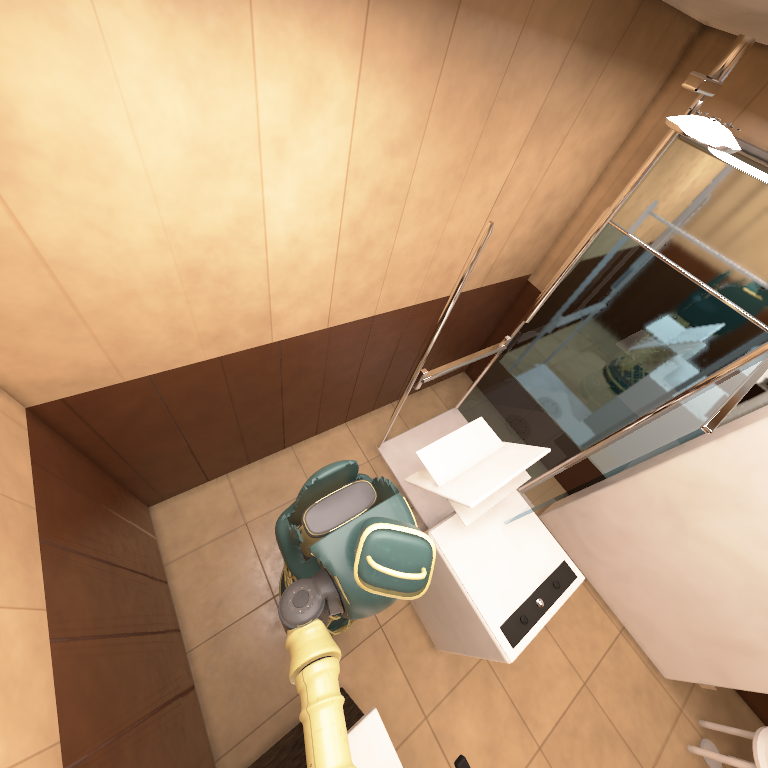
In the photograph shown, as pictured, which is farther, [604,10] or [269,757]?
[269,757]

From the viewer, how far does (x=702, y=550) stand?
5.946ft

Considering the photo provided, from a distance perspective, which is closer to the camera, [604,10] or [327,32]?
[327,32]

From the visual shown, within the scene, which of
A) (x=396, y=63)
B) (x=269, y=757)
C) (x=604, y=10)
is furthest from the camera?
(x=269, y=757)

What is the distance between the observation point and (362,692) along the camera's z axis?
1878mm

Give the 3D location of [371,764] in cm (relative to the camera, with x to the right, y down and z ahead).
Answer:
(-4.2, 128.7, 109.8)

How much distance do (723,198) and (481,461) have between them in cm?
168.0

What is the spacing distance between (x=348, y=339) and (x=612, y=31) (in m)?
1.699

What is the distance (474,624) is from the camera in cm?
152.7

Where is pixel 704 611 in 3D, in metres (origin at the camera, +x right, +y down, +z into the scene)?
(1.883, 1.337, 1.907)

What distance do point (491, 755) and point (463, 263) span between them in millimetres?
2844

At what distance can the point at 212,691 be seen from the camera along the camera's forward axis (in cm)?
174.5

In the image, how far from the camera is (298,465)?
8.399 feet

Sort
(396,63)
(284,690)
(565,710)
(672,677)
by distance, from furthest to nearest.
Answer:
(672,677)
(565,710)
(284,690)
(396,63)

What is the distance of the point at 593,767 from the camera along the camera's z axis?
191.7cm

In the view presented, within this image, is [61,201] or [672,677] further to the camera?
[672,677]

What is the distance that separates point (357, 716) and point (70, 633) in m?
1.074

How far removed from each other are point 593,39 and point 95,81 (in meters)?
1.676

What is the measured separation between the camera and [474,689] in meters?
2.001

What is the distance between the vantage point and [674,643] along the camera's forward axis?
212.3 cm

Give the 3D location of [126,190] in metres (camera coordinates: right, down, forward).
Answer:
(-0.675, -0.507, 0.850)

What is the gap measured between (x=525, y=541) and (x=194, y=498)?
213.7 centimetres

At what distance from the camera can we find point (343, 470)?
3.539 ft
